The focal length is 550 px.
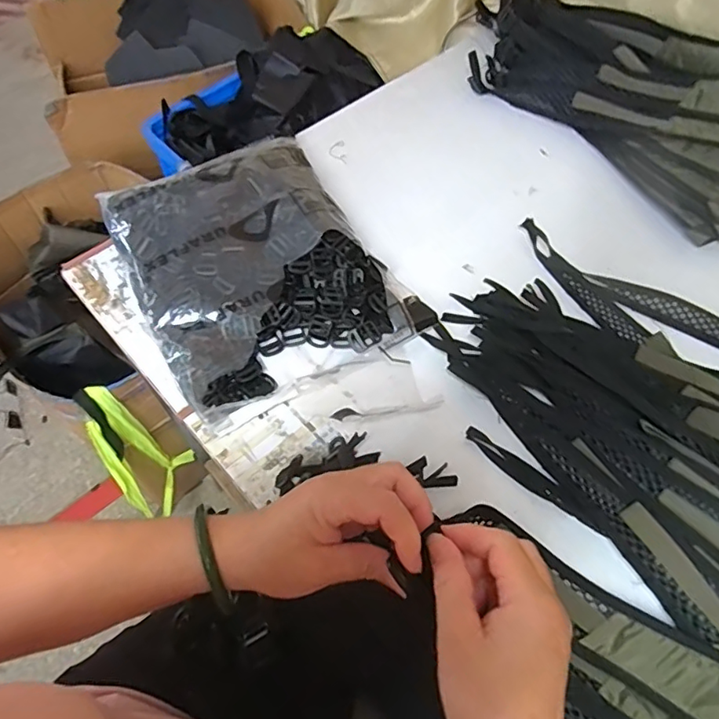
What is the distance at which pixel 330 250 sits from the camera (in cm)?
63.1

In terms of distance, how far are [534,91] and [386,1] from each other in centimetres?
47.7

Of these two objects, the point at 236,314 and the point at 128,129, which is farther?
the point at 128,129

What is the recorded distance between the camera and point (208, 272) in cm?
60.9

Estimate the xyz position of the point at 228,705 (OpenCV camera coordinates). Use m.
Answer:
(-0.105, 0.277, 0.439)

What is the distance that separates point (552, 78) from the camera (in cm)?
80.0

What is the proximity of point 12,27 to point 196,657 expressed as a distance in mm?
2536

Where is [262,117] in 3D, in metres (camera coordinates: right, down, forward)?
(-0.187, -0.467, 1.058)

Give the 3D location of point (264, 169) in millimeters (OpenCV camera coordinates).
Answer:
(-114, -227, 657)

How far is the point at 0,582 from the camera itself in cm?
32.1

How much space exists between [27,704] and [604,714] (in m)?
0.393

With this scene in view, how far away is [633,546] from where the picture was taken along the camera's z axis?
49.0 cm

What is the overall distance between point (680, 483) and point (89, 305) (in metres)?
0.648

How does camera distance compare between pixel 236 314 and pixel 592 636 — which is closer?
pixel 592 636

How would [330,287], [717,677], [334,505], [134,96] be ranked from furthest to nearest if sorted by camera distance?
1. [134,96]
2. [330,287]
3. [717,677]
4. [334,505]

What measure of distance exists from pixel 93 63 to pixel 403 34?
2.606 ft

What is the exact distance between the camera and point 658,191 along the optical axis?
0.723 metres

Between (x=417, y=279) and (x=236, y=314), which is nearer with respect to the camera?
(x=236, y=314)

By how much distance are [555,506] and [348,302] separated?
0.992 feet

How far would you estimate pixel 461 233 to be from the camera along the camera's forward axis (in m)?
0.701

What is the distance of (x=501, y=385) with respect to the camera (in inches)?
22.63

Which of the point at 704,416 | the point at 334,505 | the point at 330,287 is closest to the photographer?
the point at 334,505

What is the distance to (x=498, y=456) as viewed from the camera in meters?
0.541
